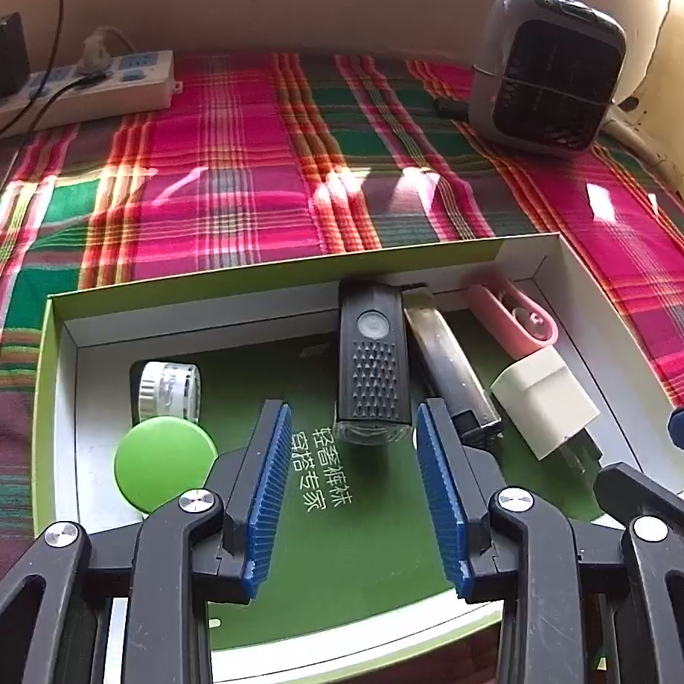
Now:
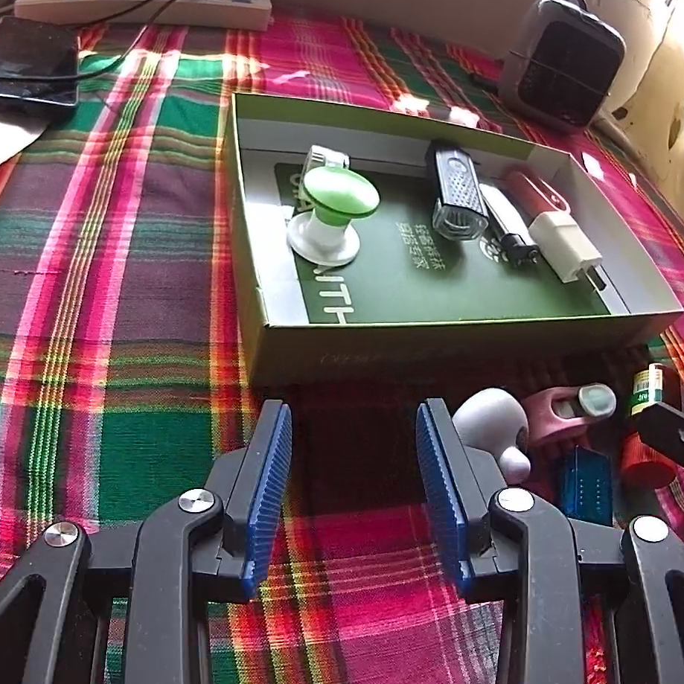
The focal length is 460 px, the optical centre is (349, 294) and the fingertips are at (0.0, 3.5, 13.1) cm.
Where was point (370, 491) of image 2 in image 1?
out of view
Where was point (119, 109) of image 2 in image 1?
out of view
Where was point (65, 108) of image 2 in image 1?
out of view
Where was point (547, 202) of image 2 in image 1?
[521, 333]
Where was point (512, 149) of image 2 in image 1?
[470, 254]
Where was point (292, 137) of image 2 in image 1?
[144, 324]
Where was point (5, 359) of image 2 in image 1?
out of view
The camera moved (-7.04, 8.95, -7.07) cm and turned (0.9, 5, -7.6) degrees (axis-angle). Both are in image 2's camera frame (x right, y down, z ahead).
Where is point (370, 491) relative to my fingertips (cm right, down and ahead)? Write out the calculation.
Match in image 1: out of view, so can't triangulate
Depth ≈ 14.4 cm
Right of the camera ≈ 0.7 cm
Down from the camera ≈ 6.6 cm
From the fingertips = (right, down, depth) − fingertips = (0.7, 6.6, 14.4) − (0.0, 3.5, 13.1) = (0.7, 3.1, 1.3) cm
Between the fingers? no
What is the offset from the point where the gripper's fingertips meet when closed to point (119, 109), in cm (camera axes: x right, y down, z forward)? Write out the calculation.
Match in image 1: out of view, so can't triangulate
Depth ≈ 23.8 cm
Right of the camera ≈ -14.0 cm
Down from the camera ≈ -11.3 cm
From the fingertips = (right, down, depth) − fingertips = (-14.0, -11.3, 23.8) − (0.0, 3.5, 13.1) = (-14.0, -14.8, 10.7) cm
Between the fingers? no
